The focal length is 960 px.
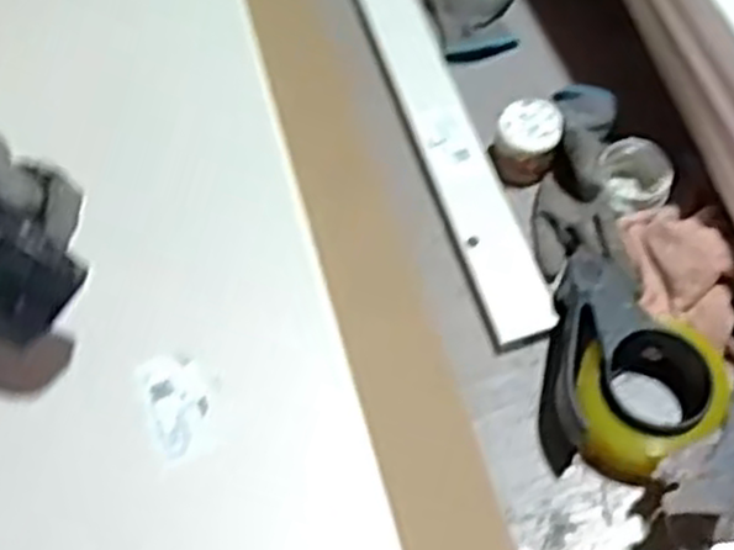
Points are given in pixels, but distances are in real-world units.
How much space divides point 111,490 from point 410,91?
0.399m

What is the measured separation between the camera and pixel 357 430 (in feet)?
2.206

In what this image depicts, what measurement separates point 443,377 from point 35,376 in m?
0.280

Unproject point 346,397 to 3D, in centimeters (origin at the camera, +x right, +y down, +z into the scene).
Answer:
(-1.2, 8.2, 68.5)

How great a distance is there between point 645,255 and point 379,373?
22.3 cm

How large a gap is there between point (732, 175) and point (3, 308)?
0.517 m

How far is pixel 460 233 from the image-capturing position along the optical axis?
2.560ft

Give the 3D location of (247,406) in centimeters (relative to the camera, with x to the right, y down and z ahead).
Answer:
(-7.7, 8.6, 68.2)

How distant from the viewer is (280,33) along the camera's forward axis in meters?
0.861

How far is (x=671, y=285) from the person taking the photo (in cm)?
72.0

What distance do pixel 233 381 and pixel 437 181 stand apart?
9.37 inches

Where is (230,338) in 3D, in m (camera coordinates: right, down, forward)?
(-0.092, 0.042, 0.702)

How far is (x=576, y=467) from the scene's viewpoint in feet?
2.300

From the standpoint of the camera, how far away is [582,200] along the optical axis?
765 mm

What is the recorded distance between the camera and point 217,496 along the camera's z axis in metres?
0.660

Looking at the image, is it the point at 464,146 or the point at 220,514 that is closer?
the point at 220,514

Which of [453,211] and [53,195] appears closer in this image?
[53,195]

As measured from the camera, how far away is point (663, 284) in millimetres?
723

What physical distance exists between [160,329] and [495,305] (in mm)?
245

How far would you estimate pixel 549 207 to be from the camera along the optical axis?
2.580ft
